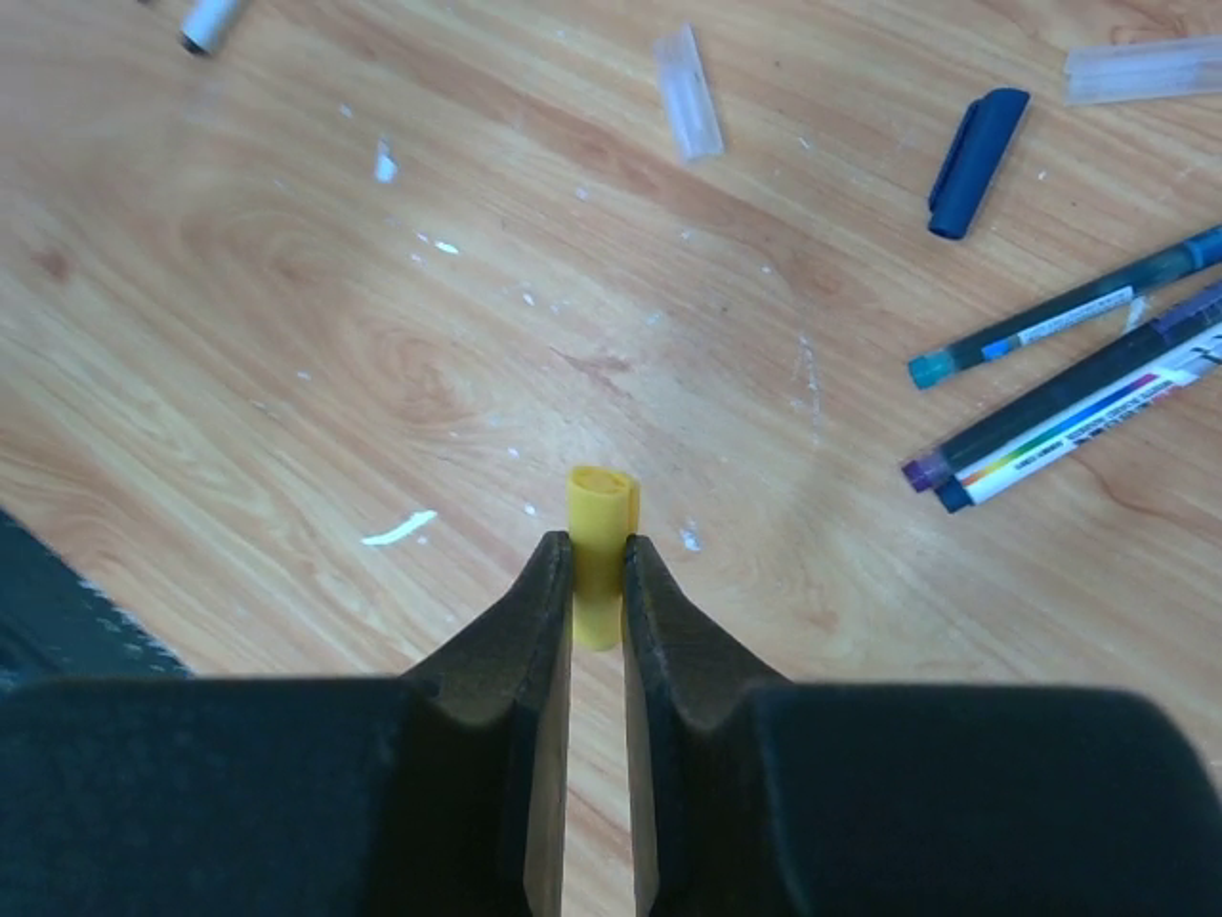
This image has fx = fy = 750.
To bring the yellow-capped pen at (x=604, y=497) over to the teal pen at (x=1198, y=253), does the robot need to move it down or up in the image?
Up.
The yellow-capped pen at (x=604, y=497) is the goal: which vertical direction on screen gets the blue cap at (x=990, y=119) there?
Down.
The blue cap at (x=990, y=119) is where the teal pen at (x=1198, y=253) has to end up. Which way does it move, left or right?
Left.
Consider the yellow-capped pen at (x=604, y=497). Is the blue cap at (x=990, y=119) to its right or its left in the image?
Right.
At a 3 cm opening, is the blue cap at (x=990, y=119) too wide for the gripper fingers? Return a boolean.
False
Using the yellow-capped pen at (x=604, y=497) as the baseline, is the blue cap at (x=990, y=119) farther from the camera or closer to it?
Farther.
